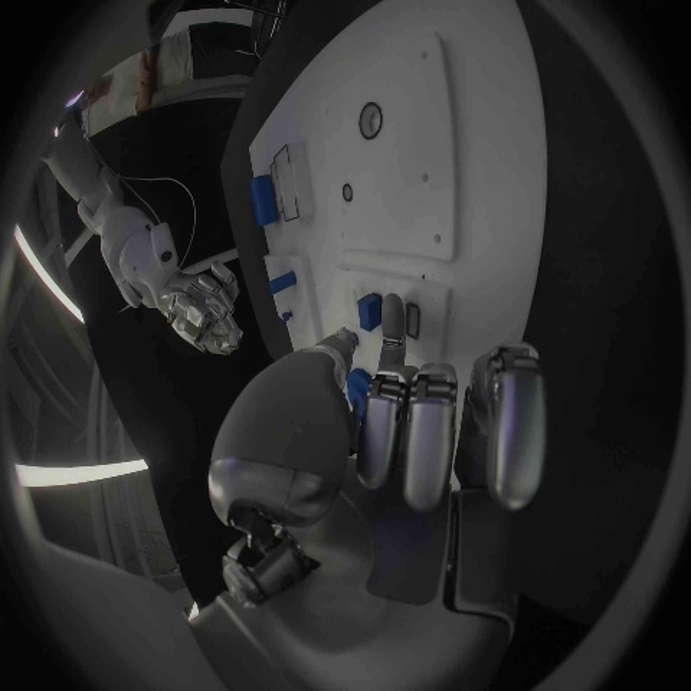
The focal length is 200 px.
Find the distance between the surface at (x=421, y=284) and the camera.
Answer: 13.2 centimeters
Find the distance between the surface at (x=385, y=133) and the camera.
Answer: 10.3 centimeters
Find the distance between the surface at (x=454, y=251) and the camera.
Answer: 10.5 centimeters
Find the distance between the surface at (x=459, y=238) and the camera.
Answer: 10.6 centimeters
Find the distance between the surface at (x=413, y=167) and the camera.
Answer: 10.1 centimeters
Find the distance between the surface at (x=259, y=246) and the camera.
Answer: 39.3 centimeters
